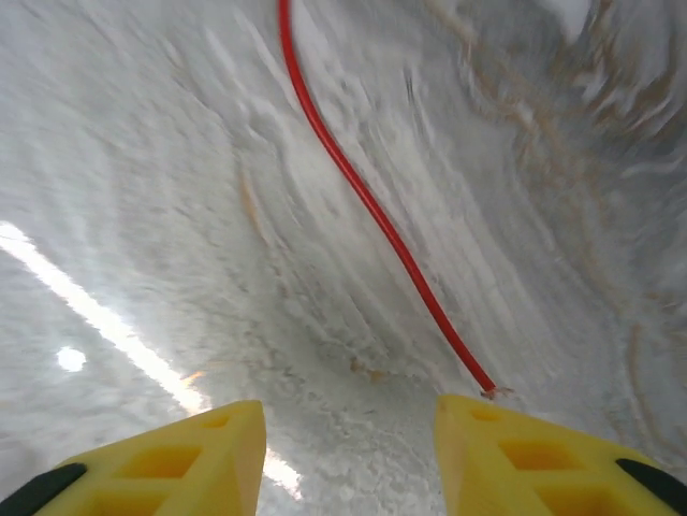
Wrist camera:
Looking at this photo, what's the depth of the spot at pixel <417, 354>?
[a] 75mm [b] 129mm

b

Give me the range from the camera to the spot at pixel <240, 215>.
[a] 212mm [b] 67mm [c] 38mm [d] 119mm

d

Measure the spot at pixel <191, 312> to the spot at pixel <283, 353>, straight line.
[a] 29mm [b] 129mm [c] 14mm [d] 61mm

a

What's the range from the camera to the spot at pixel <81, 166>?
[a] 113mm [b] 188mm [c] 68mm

a

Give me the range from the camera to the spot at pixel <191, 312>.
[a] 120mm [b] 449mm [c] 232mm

a

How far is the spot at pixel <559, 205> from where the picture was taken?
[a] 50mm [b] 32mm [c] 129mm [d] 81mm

c

